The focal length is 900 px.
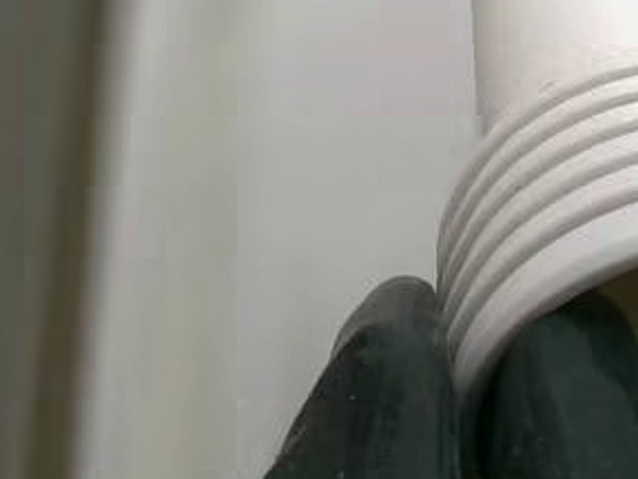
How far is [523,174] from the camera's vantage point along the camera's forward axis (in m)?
0.082

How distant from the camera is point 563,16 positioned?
0.112 meters

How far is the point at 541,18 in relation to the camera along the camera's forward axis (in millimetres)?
116

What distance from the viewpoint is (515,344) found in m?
0.074

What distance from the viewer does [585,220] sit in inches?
2.94

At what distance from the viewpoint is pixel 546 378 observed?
0.222ft

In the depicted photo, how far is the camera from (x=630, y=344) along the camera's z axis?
0.228 ft

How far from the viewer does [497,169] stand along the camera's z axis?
0.085 metres

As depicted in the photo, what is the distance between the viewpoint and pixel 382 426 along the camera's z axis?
66 mm
